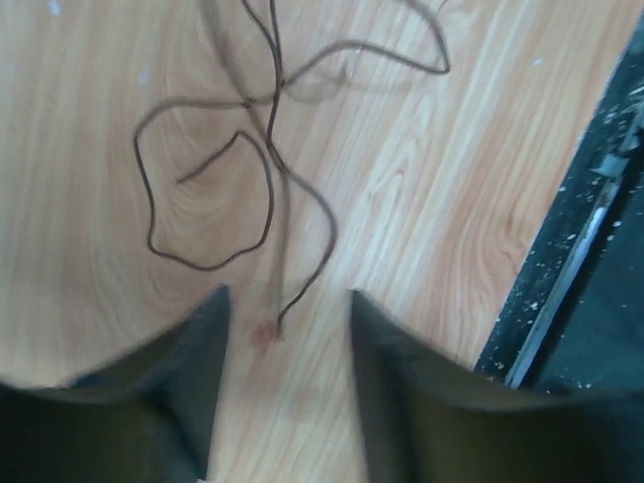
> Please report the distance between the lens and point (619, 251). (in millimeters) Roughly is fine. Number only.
235
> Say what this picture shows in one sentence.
A thin dark cord lies in loose loops on a light wood-grain surface, with the blurry dark fingers of a gripper at the bottom.
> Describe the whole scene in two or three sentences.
A thin, dark cord curves and crosses over itself on a light brown wood-grain surface, alongside a straight, thin, brownish line. Two blurry dark gripper fingers reach in from the bottom. On the right is a dark area with a speckled border and a greyish strip along it.
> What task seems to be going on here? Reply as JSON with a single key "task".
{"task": "handling a thin dark cord on a wooden surface with a gripper"}
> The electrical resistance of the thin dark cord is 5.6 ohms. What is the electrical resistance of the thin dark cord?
5.6 ohms
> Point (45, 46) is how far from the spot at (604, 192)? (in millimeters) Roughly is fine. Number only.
266
